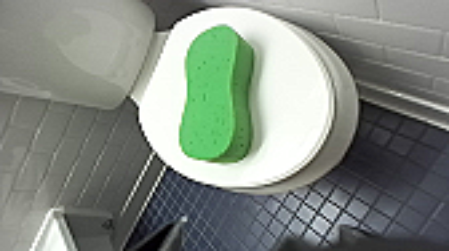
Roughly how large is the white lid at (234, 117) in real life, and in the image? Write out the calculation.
Real size ≈ 31.9 cm
Endpoints: (207, 182), (276, 19)
Size in the image = √((276 - 207)² + (182 - 19)²) = 177 px
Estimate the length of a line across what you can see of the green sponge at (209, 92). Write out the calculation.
Real size ≈ 10.3 cm
Endpoints: (189, 92), (248, 94)
Size in the image = √((248 - 189)² + (94 - 92)²) = 59 px
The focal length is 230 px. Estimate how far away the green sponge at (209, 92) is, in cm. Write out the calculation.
Depth = focal length · real size / size in the image = 230 · 10.3 / 59 = 40.2 cm
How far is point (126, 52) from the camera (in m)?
0.66
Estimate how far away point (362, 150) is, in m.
0.70
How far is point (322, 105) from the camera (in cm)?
33.5
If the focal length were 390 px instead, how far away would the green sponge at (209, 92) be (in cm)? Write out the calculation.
Depth = focal length · real size / size in the image = 390 · 10.3 / 59 = 68.1 cm
